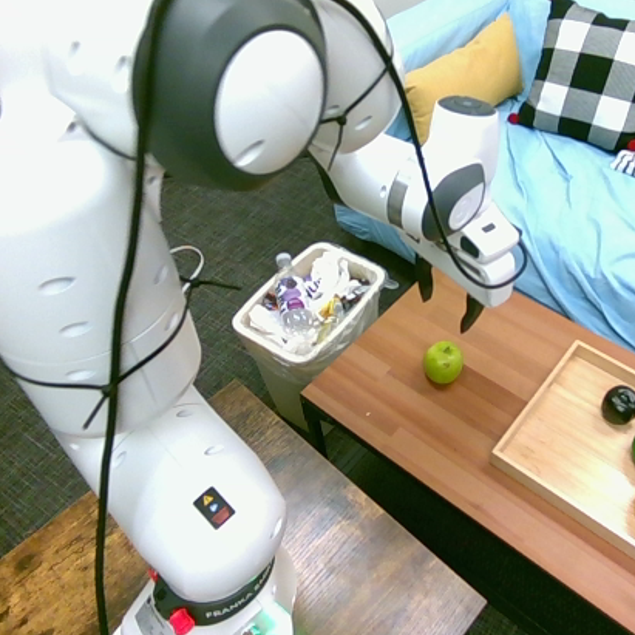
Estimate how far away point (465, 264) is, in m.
0.828
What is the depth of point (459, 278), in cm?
85.0
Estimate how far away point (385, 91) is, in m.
0.471
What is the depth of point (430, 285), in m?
0.951
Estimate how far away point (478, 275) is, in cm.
81.2
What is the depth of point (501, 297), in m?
0.817
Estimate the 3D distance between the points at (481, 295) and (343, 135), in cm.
39.4
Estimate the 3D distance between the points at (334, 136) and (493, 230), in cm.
34.4
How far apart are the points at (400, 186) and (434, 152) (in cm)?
5.5
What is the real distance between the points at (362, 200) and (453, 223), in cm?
11.0
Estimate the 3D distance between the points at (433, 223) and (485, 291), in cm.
17.2
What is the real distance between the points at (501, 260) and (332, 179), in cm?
24.1
